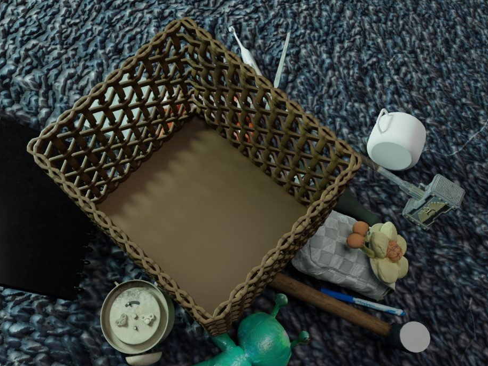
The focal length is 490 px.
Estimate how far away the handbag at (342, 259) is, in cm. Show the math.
Opposite edges: (314, 234), (386, 296)
Physical size across the view ≈ 14.3 cm
Size in the image = √((386 - 314)² + (296 - 234)²) = 95 px
Depth = focal length × physical size / size in the image = 490 × 14.3 / 95 = 73.8 cm
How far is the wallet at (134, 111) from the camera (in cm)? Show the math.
Opposite edges: (108, 137), (163, 85)
Physical size across the view ≈ 12.5 cm
Size in the image = √((163 - 108)² + (137 - 85)²) = 76 px
Depth = focal length × physical size / size in the image = 490 × 12.5 / 76 = 80.6 cm
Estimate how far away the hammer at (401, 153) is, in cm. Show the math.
Opposite edges: (381, 109), (455, 209)
Physical size across the view ≈ 21.4 cm
Size in the image = √((455 - 381)² + (209 - 109)²) = 124 px
Depth = focal length × physical size / size in the image = 490 × 21.4 / 124 = 84.6 cm
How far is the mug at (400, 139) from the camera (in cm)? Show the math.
Opposite edges: (409, 114), (385, 168)
Physical size across the view ≈ 10.6 cm
Size in the image = √((409 - 385)² + (168 - 114)²) = 59 px
Depth = focal length × physical size / size in the image = 490 × 10.6 / 59 = 88.0 cm
